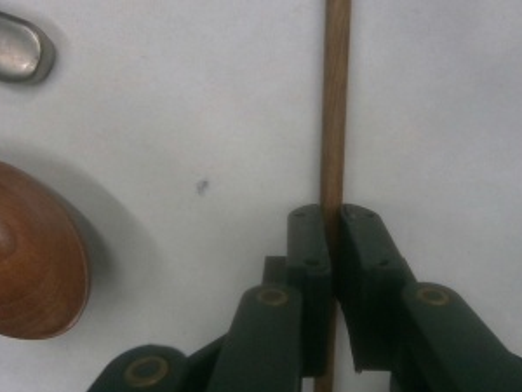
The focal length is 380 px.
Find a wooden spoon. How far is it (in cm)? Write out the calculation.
Pixel: (0, 250)
Edge pixels: (8, 164), (8, 334)
Apparent span = 334 - 164 = 170 px
Real span ≈ 4.4 cm
Distance from the camera = focal length × real span / apparent span = 380 × 4.4 / 170 = 9.8 cm
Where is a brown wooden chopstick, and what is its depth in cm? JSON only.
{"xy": [333, 105], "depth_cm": 10.4}
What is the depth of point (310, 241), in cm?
7.8
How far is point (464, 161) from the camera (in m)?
0.107
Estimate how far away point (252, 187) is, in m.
0.109
